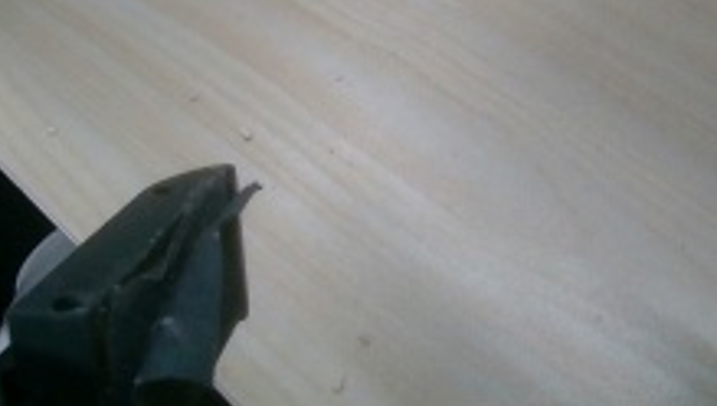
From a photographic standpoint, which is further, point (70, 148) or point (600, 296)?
point (70, 148)

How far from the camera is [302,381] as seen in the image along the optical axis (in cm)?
13.4

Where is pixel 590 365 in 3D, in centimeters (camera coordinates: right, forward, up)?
(4.1, 12.4, -2.9)

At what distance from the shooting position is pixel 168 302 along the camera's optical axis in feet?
0.256

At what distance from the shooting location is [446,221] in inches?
5.59

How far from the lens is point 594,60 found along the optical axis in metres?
0.152

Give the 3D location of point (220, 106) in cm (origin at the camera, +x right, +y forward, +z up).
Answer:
(-3.1, 16.7, 2.2)

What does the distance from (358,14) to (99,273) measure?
114mm

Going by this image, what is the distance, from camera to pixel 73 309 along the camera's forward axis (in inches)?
2.74

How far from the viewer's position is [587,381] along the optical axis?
12.3cm

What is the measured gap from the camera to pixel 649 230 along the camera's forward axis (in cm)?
13.2

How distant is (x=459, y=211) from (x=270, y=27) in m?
0.069

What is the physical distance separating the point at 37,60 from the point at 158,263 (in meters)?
0.130

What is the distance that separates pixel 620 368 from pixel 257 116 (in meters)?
0.094

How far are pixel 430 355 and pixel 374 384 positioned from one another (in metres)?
0.011

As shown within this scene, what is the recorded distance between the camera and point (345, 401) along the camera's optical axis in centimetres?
13.1

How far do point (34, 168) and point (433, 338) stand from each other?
0.100 meters

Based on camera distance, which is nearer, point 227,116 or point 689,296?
point 689,296

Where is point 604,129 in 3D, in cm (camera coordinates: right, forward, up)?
(5.2, 14.4, 1.5)

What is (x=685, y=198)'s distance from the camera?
0.438 ft
